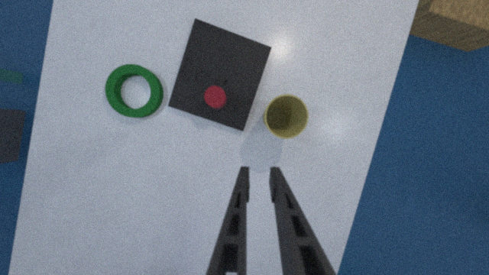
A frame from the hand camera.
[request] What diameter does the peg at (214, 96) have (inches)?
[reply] roughly 1.6 inches
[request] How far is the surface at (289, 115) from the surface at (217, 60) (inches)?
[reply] roughly 8.0 inches
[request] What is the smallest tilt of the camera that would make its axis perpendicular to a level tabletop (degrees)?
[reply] roughly 6°
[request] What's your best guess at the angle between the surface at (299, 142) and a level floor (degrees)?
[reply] roughly 0°
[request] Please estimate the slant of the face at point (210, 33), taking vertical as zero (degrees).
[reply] roughly 90°
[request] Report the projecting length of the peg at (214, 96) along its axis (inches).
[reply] roughly 2.0 inches
